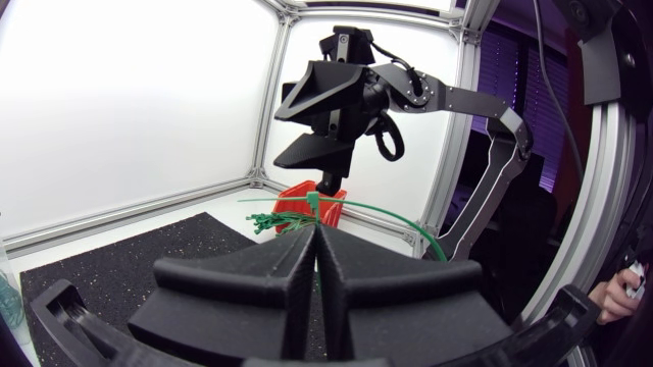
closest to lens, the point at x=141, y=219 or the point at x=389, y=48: point at x=141, y=219
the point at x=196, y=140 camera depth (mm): 686
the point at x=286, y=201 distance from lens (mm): 647
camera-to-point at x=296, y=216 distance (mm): 626
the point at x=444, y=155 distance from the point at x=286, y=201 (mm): 513
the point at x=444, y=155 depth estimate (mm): 661
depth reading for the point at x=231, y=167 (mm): 876
